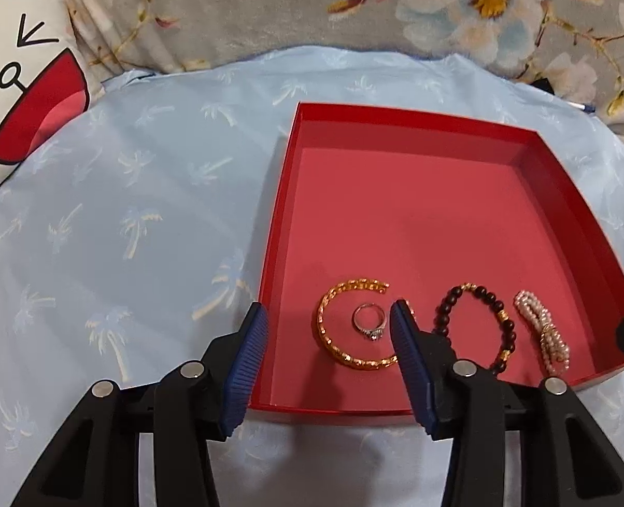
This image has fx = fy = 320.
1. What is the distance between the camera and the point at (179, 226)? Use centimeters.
Around 23 centimeters
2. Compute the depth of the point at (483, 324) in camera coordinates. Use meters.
Around 0.18 meters
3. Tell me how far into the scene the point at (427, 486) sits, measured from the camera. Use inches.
Around 5 inches
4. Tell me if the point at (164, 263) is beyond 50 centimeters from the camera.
No
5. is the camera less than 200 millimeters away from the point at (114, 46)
No
